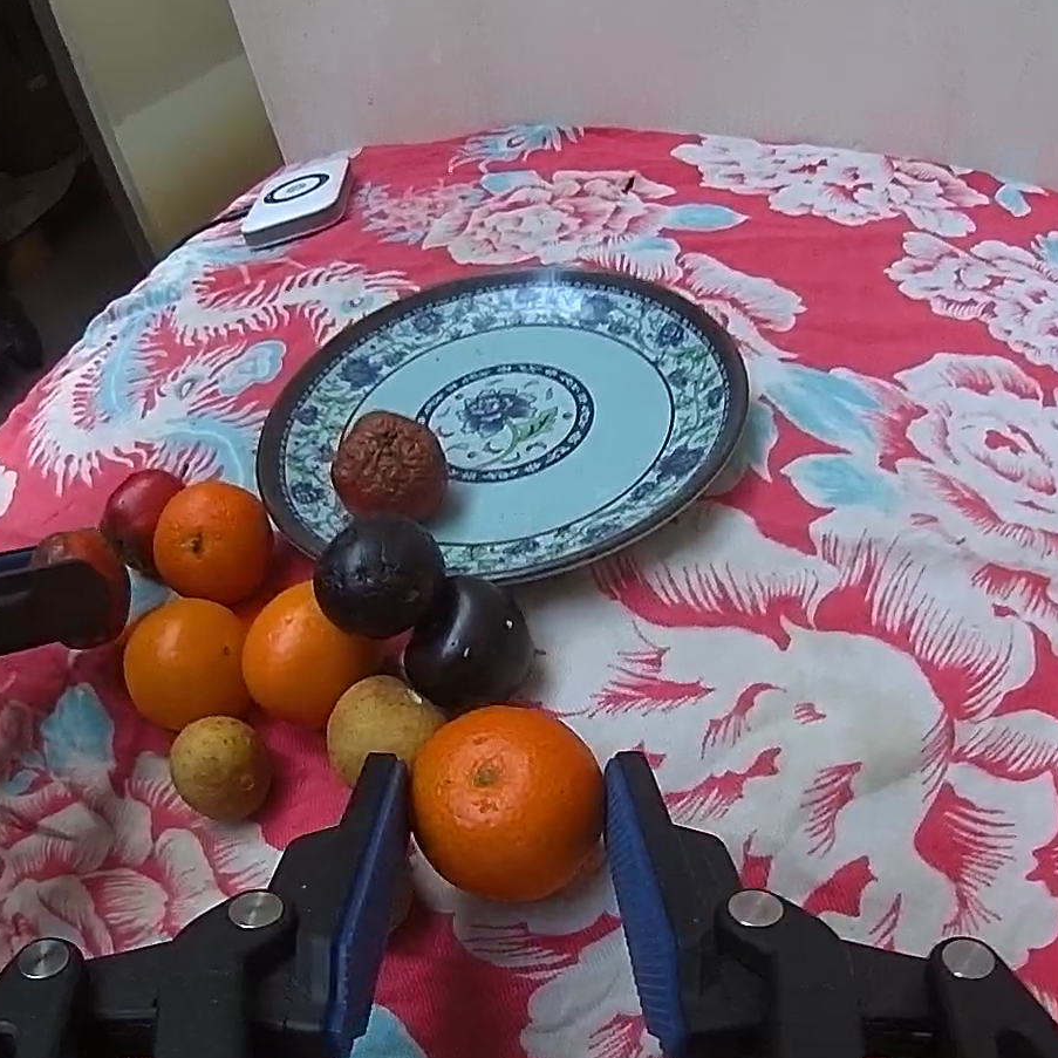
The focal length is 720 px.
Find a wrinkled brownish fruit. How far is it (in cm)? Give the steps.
Pixel: (388, 464)
Opposite edges: (334, 459), (446, 470)
Apparent size = sqrt((446 - 334)**2 + (470 - 459)**2) = 113 px
Physical size ~ 2.9 cm
Distance = focal length * physical size / apparent size = 720 * 2.9 / 113 = 18.5 cm
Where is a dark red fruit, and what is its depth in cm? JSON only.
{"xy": [134, 506], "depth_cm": 19.1}
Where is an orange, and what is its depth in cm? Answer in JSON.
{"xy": [505, 786], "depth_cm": 11.7}
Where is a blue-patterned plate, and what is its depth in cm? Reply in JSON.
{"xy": [582, 405], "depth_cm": 21.5}
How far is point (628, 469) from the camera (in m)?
0.194
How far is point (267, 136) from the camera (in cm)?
137.9
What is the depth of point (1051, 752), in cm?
12.5
